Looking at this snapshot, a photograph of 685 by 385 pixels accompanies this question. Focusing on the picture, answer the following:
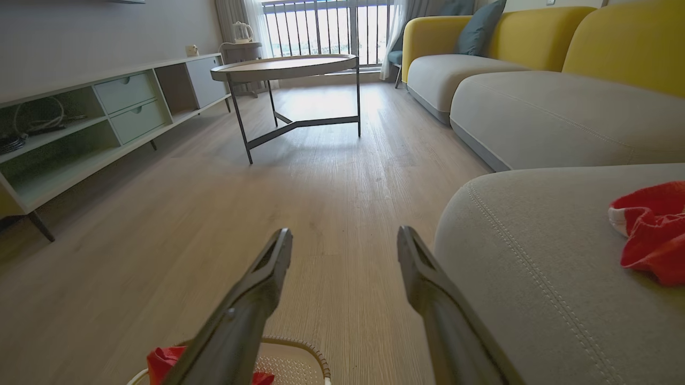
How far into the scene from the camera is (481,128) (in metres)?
1.15

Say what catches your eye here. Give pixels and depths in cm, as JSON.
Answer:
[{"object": "round metal-legged table", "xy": [289, 69], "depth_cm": 116.4}]

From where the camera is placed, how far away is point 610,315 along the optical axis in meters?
0.22

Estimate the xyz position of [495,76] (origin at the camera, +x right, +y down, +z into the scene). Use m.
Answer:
(0.729, -0.546, 1.239)

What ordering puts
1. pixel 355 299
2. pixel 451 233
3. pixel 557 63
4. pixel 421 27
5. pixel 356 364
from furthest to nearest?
pixel 421 27
pixel 557 63
pixel 355 299
pixel 356 364
pixel 451 233

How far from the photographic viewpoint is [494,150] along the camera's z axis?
105.2cm

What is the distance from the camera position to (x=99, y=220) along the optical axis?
1087 millimetres

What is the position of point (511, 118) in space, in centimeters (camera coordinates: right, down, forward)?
(61.0, -26.2, 94.4)

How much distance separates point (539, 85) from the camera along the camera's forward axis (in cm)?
100.3

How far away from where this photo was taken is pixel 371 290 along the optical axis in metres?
0.69

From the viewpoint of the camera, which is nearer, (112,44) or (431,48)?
(112,44)

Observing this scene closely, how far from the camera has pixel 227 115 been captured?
241.9cm

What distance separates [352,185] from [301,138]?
72.3 centimetres

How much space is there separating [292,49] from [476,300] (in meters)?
3.60

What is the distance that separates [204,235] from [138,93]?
1.03 metres

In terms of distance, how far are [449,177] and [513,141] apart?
0.28 m

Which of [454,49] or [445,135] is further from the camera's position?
[454,49]

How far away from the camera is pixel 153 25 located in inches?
76.44
